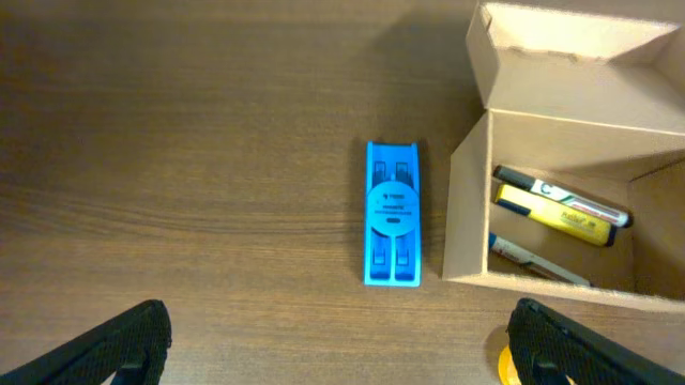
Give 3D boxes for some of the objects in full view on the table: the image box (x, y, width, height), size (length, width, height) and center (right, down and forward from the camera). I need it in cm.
1. blue plastic object: [364, 142, 58, 145], [14.5, 5.4, 2.8], [4.9, 1.9, 35.1] cm

